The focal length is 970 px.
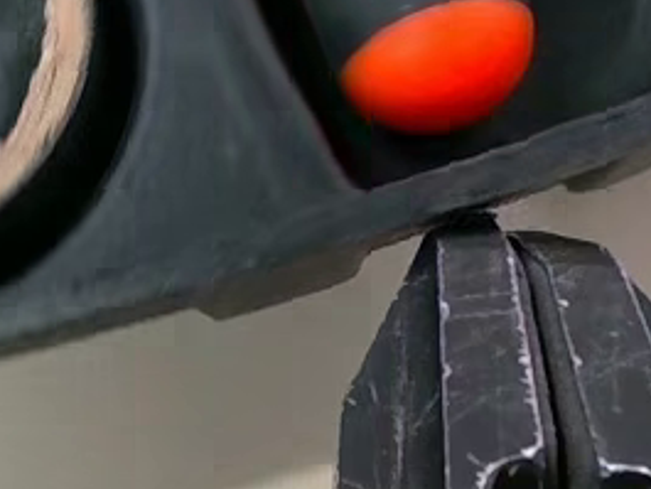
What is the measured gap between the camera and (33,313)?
0.315 ft

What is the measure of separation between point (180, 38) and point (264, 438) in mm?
47

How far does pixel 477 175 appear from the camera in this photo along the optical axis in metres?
0.092

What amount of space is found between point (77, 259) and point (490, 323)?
49 mm

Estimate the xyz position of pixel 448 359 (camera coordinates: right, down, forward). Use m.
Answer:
(0.009, 0.009, 0.072)

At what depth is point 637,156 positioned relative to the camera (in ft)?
0.334

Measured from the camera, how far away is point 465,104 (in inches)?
4.51

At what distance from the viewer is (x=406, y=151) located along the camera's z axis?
0.122 m

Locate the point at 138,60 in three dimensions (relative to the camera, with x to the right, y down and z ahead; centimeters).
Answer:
(-2.1, -2.1, 11.2)

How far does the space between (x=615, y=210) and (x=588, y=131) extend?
3.7 centimetres

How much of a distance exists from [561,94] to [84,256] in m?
0.066

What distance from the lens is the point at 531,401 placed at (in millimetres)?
67

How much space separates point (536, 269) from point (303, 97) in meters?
0.044

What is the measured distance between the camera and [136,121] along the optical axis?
4.29 inches

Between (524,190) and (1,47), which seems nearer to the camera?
(524,190)

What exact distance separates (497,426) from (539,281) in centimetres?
2.2

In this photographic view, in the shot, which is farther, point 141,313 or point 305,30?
point 305,30

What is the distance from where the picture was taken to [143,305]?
3.82 inches

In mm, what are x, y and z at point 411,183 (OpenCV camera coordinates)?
(8, -6, 93)

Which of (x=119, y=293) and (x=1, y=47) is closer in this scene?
(x=119, y=293)

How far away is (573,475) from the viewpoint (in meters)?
0.065
